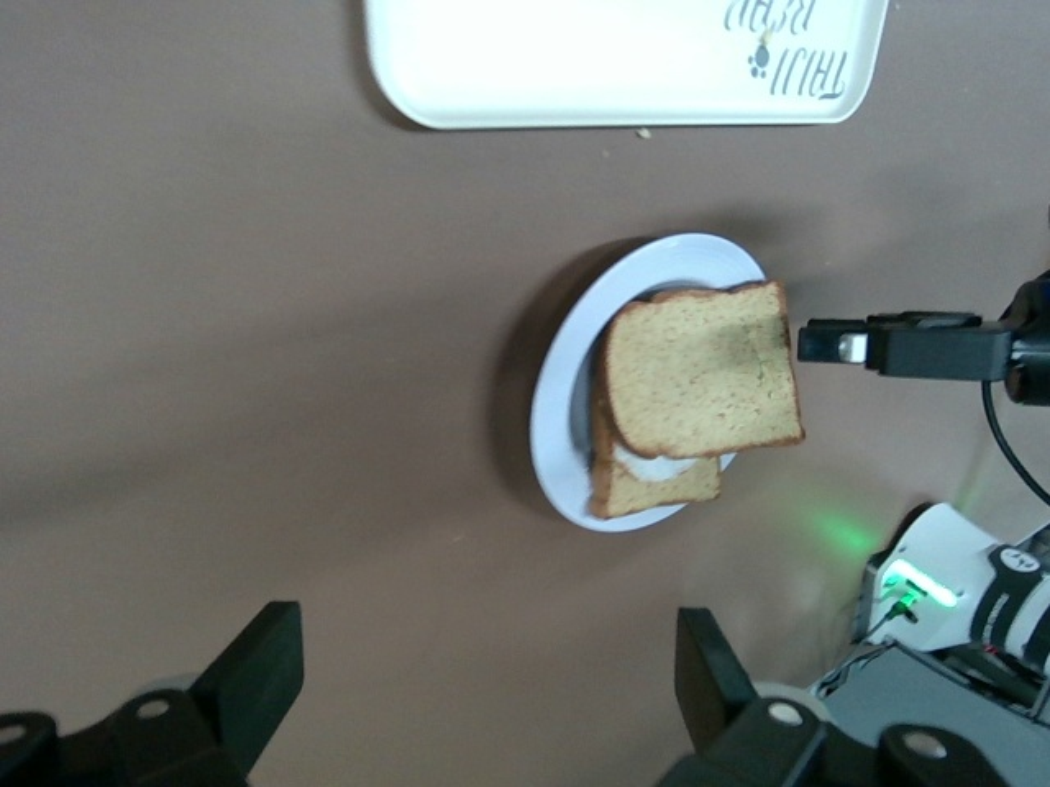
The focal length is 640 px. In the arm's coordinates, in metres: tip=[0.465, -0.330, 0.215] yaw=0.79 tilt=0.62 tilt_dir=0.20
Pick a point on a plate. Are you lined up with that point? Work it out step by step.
Plate: pixel (461, 64)
Spot straight below the gripper: (298, 377)
Error right in the image: about 0.103 m
Error up in the image: about 0.150 m
Image right, in the arm's axes = (cos(yaw), sin(yaw)) = (cos(0.79), sin(0.79)) = (0.704, 0.710)
Image up, in the arm's axes = (-sin(yaw), cos(yaw)) = (-0.710, 0.704)
Move = error right * image right + error up * image up = 0.103 * (0.704, 0.710) + 0.150 * (-0.710, 0.704) = (-0.034, 0.179) m
New position = tip + move = (0.465, -0.330) + (-0.034, 0.179) = (0.431, -0.151) m
Length of the move = sqrt((-0.034)^2 + 0.179^2) = 0.182 m
Lined up (within 0.02 m)? 0.182 >= 0.02, so no
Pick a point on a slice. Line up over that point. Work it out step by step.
Slice: pixel (698, 369)
Spot straight below the gripper: (298, 377)
Error right in the image: about 0.238 m
Error up in the image: about -0.029 m
Image right, in the arm's axes = (cos(yaw), sin(yaw)) = (cos(0.79), sin(0.79)) = (0.704, 0.710)
Image up, in the arm's axes = (-sin(yaw), cos(yaw)) = (-0.710, 0.704)
Move = error right * image right + error up * image up = 0.238 * (0.704, 0.710) + (-0.029) * (-0.710, 0.704) = (0.188, 0.149) m
New position = tip + move = (0.465, -0.330) + (0.188, 0.149) = (0.653, -0.181) m
Length of the move = sqrt(0.188^2 + 0.149^2) = 0.240 m
Lined up to begin with (within 0.02 m)? 0.240 >= 0.02, so no
